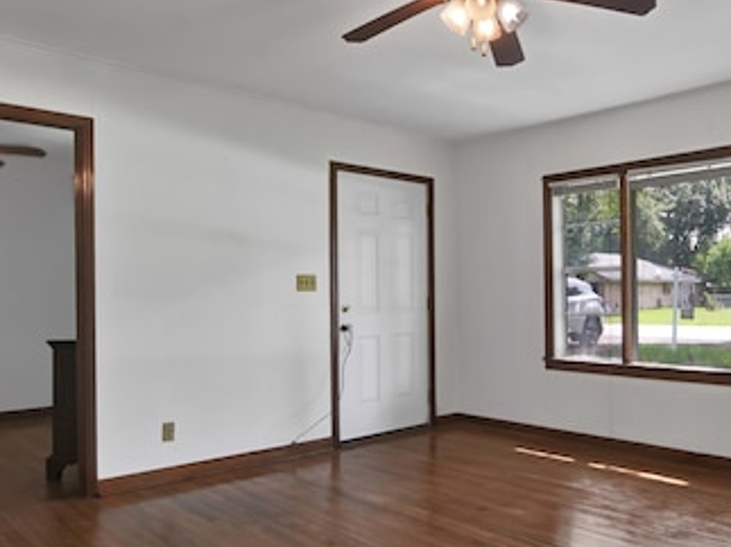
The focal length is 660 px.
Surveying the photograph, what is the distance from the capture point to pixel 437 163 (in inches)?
244

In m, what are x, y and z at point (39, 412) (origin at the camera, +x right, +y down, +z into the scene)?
(-3.32, 1.48, 7.46)

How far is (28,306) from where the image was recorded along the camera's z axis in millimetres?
7482

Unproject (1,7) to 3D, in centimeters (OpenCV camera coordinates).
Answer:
(-177, -131, 368)

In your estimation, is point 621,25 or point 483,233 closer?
point 621,25

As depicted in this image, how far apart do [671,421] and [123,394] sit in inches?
147

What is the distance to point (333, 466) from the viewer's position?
476 centimetres

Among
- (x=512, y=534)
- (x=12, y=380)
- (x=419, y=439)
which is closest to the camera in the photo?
(x=512, y=534)

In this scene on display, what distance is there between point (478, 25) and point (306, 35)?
4.84ft

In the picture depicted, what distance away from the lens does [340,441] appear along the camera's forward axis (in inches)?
212

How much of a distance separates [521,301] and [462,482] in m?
1.99

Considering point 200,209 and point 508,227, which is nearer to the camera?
point 200,209

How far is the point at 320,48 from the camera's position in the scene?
13.1ft

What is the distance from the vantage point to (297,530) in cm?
346

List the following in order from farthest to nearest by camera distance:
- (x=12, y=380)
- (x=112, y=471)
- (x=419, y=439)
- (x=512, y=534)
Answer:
(x=12, y=380) > (x=419, y=439) > (x=112, y=471) > (x=512, y=534)

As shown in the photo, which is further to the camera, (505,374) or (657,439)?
(505,374)

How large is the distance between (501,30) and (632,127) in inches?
107

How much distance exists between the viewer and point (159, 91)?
4695 millimetres

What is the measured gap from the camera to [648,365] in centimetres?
475

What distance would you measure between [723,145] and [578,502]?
2.64 m

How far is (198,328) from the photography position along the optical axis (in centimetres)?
473

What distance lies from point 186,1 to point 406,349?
342 cm

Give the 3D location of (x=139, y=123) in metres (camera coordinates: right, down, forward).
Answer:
(-1.42, -0.96, 4.61)
